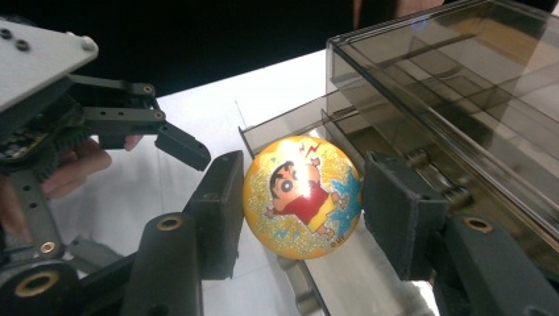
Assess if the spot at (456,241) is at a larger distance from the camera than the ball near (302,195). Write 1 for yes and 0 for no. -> 0
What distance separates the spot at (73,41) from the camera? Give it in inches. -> The depth of the spot at (73,41) is 5.6 inches.
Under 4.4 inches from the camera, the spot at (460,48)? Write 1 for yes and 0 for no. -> 0
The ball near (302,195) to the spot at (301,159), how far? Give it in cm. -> A string stretched from the ball near (302,195) to the spot at (301,159) would measure 1.1 centimeters.
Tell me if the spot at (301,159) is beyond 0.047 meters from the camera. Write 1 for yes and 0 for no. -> 1
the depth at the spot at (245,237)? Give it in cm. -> The depth of the spot at (245,237) is 21.8 centimeters.
